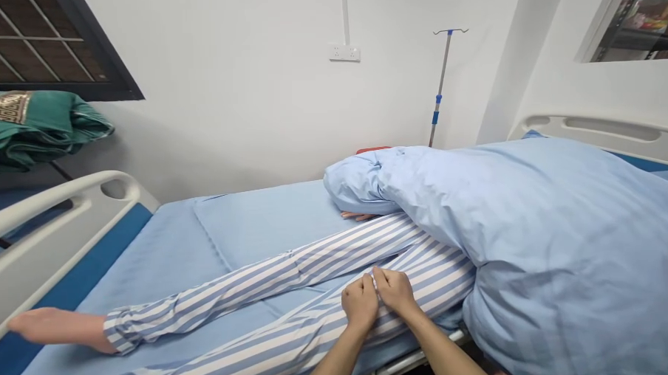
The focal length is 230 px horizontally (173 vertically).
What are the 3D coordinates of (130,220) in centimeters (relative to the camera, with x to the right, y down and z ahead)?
(-66.5, 14.3, 93.5)

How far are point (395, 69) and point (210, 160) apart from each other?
1399 mm

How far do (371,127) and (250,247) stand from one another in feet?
3.686

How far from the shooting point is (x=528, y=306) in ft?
1.029

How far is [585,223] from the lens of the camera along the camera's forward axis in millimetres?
313

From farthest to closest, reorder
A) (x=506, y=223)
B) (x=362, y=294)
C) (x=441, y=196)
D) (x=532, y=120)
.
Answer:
(x=532, y=120) → (x=441, y=196) → (x=362, y=294) → (x=506, y=223)

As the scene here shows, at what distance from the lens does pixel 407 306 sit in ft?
1.304

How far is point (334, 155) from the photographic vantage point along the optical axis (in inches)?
62.83

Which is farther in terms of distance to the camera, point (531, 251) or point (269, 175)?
point (269, 175)

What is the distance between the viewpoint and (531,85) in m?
1.169

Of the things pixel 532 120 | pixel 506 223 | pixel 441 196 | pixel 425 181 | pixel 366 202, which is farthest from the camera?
pixel 532 120

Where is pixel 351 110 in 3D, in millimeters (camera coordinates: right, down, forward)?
(118, -642, 1433)

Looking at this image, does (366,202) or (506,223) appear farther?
(366,202)

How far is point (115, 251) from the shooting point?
0.843 m

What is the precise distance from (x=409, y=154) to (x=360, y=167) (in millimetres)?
176

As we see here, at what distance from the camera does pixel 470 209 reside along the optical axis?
40.6cm

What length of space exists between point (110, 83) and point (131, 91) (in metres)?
0.074

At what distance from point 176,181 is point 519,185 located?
183.9cm

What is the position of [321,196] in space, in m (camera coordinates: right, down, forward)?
(-0.045, 0.050, 1.049)

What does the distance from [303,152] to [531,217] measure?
1430 millimetres

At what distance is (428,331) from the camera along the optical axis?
0.352 m

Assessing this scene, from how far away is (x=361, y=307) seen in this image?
0.407 meters
